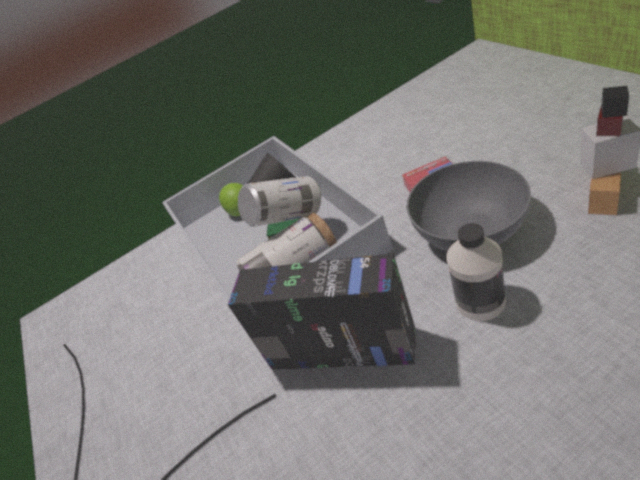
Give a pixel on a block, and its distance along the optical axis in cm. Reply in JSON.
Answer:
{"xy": [610, 150], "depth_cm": 67.2}

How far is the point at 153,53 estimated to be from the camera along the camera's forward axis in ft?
14.817

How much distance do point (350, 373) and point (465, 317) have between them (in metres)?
0.170

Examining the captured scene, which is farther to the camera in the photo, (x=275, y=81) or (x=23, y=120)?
(x=23, y=120)

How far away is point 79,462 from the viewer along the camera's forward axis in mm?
677

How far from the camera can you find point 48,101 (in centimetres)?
443.7

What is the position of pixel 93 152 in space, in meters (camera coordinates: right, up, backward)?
(-1.513, 0.584, -3.298)

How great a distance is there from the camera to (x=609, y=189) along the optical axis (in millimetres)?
680

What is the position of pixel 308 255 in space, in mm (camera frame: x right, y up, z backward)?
(-18, -24, -755)

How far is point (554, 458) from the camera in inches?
19.93

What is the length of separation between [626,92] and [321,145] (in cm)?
59.6

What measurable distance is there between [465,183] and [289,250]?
305 millimetres

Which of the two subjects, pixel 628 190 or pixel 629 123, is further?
pixel 628 190

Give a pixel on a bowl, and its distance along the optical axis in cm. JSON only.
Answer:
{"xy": [469, 201], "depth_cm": 79.7}

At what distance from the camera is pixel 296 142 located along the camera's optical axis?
258.0 cm

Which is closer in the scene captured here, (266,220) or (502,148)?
(266,220)

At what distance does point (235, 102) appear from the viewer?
10.434 ft

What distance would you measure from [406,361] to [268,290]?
0.652ft

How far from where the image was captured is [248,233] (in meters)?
0.929
